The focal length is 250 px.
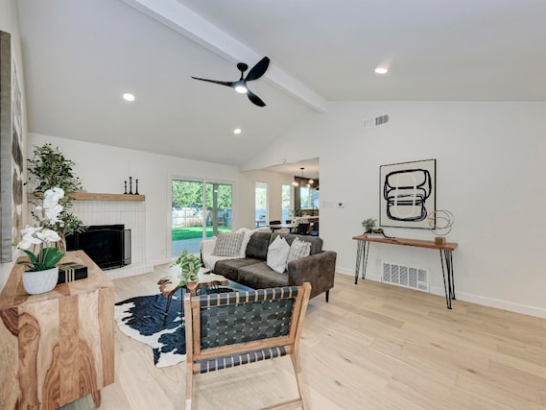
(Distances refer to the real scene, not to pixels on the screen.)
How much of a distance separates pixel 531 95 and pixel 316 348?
12.5 ft

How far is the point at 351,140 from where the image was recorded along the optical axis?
479 cm

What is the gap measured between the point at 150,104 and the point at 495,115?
204 inches

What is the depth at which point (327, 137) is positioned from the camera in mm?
5172

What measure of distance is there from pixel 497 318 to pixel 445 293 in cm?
59

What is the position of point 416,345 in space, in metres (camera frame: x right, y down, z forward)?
(1.43, 1.39, 2.45)

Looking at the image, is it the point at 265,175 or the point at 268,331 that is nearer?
the point at 268,331

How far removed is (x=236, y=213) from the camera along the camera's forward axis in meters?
7.39

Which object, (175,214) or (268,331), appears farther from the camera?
(175,214)

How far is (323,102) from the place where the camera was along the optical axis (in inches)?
193

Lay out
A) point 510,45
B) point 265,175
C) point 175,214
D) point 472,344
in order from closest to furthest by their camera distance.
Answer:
1. point 510,45
2. point 472,344
3. point 175,214
4. point 265,175

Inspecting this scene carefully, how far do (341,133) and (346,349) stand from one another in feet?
12.6

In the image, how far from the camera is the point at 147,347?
2.41 meters

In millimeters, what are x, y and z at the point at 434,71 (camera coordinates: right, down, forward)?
(1815, -1502, 2781)

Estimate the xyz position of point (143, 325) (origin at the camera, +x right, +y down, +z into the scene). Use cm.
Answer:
(-146, 135, 281)

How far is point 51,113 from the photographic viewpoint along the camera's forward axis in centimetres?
400

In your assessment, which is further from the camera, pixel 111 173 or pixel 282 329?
pixel 111 173

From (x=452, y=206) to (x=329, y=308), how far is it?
2.37m

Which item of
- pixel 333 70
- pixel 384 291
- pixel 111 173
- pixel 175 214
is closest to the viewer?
pixel 333 70

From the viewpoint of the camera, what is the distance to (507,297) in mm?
3247

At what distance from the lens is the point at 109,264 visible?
477 cm

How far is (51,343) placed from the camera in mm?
1499

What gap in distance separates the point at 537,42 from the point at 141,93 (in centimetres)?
466
